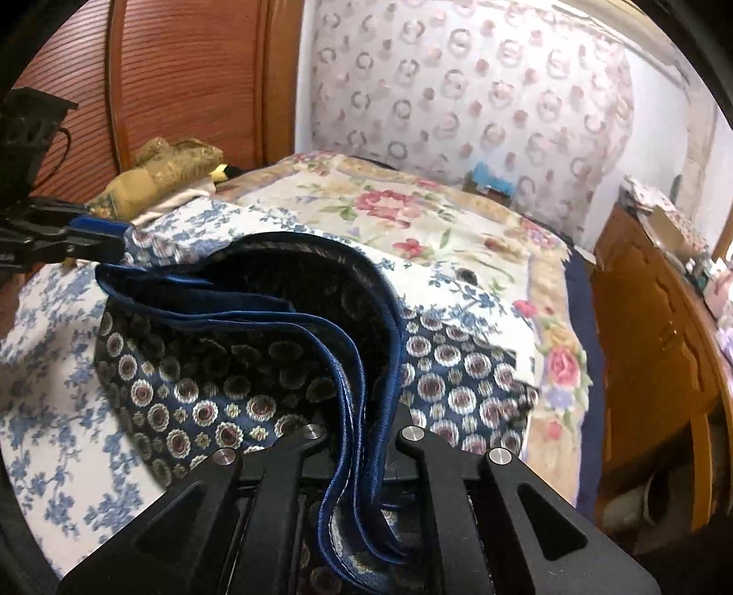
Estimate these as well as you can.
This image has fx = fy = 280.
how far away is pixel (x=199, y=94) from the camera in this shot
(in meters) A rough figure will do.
0.71
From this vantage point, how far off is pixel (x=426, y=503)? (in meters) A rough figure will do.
0.05
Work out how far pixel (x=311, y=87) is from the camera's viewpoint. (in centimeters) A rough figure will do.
167
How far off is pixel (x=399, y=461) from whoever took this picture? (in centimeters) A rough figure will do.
7
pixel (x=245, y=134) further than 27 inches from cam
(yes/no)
yes
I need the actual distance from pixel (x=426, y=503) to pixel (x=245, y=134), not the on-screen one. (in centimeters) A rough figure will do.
138
